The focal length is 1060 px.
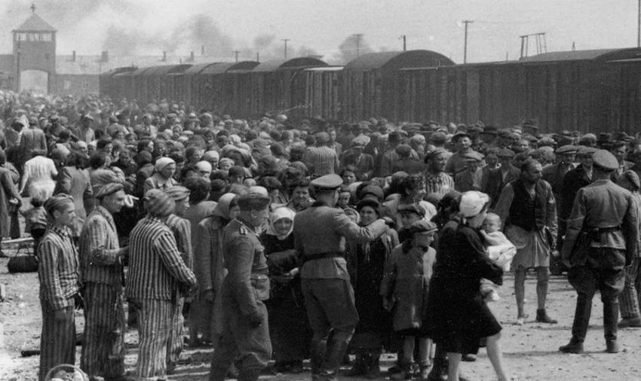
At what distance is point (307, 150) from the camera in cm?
1664

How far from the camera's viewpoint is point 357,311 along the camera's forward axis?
27.8 feet

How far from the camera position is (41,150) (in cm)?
1914

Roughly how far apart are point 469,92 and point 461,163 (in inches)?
679

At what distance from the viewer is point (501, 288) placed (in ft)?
43.0

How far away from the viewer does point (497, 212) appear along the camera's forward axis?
1074 centimetres

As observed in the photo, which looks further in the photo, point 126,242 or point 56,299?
point 126,242

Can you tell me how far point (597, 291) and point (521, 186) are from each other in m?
2.82

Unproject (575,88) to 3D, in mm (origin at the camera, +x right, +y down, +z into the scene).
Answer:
(6321, -2530, 26234)

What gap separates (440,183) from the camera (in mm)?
11195

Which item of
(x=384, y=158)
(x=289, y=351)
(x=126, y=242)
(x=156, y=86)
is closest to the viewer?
(x=289, y=351)

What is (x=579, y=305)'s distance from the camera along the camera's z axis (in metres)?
9.48

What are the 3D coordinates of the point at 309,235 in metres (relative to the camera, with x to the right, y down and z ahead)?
(-0.08, 0.35, 8.19)

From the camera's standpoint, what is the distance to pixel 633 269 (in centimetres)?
1075

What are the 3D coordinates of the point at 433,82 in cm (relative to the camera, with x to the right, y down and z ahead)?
(335, -319, 3123)

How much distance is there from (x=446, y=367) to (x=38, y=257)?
10.7 feet

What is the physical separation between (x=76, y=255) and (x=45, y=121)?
21.2 m

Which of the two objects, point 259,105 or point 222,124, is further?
point 259,105

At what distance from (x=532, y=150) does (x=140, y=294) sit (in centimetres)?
762

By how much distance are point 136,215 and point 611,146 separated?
635 cm

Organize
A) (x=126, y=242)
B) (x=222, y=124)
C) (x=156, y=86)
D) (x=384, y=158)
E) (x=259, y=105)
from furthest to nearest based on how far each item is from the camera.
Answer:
(x=156, y=86) > (x=259, y=105) > (x=222, y=124) > (x=384, y=158) > (x=126, y=242)

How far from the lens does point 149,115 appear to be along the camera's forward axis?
88.7 ft
